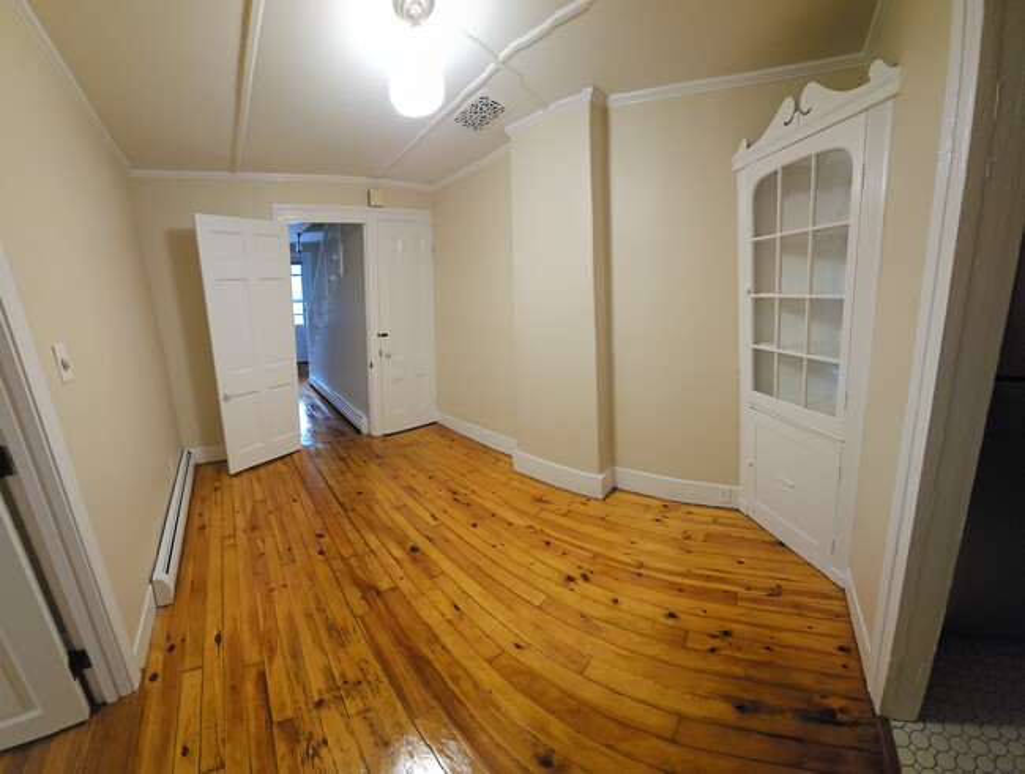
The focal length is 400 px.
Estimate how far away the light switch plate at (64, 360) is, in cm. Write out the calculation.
Edge pixels: (58, 343), (69, 381)
Real size: about 14.8 cm
Apparent size = sqrt((69 - 58)^2 + (381 - 343)^2) = 40 px
Distance from the camera = focal length * real size / apparent size = 400 * 14.8 / 40 = 148.0 cm
